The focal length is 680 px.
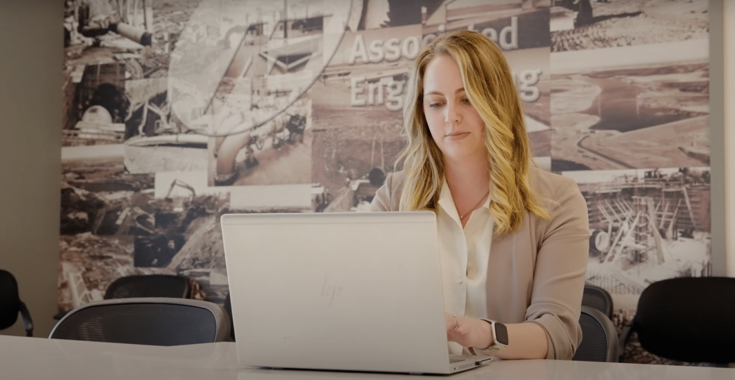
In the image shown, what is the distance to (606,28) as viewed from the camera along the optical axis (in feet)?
12.5

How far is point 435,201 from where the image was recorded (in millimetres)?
2008

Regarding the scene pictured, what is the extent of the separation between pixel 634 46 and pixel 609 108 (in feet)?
1.18

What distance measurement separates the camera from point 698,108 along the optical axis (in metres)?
3.62

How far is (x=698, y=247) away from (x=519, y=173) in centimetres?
216

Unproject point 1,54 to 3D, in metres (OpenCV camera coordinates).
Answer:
(-2.48, -0.92, 4.62)

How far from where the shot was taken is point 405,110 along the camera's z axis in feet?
6.89

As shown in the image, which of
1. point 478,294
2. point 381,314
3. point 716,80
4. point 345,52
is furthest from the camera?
point 345,52

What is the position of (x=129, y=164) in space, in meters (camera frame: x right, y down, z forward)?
(-1.69, -0.18, 4.82)

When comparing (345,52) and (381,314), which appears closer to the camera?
(381,314)

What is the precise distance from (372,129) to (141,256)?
6.17ft

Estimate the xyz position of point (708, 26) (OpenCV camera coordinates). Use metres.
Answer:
(1.80, -0.86, 3.61)

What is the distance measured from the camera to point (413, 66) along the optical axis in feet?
6.62

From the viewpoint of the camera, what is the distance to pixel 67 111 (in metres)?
5.01

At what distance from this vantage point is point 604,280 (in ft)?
12.3

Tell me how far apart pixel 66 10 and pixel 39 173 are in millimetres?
1245

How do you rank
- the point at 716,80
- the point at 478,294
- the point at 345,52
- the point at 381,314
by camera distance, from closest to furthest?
the point at 381,314 → the point at 478,294 → the point at 716,80 → the point at 345,52

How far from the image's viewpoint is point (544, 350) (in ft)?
5.04

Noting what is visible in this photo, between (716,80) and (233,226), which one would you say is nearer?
(233,226)

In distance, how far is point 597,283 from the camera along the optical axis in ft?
12.3

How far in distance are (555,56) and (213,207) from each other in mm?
2386

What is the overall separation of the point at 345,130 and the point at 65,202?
7.32 feet

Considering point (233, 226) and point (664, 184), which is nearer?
point (233, 226)
